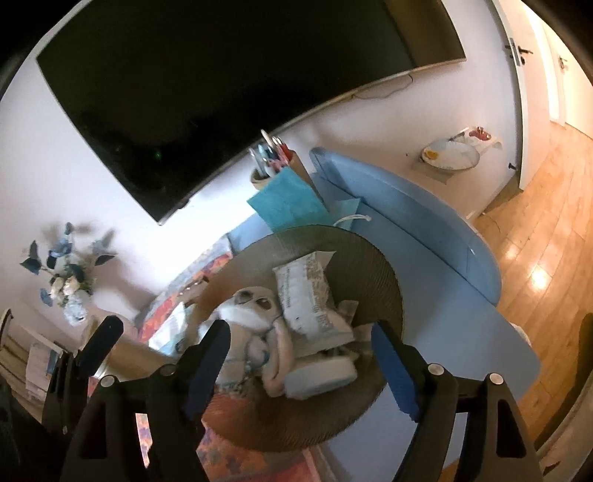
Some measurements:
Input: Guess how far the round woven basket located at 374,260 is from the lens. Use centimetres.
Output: Roughly 24.3 centimetres.
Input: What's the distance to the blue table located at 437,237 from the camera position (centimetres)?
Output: Roughly 25.8 centimetres.
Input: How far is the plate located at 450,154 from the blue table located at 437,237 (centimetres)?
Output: Estimated: 61.5 centimetres.
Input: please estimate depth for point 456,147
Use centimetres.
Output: Looks like 61.6 centimetres.
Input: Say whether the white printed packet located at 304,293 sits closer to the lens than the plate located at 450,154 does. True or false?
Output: true
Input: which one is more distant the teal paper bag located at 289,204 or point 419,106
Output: The more distant is point 419,106.
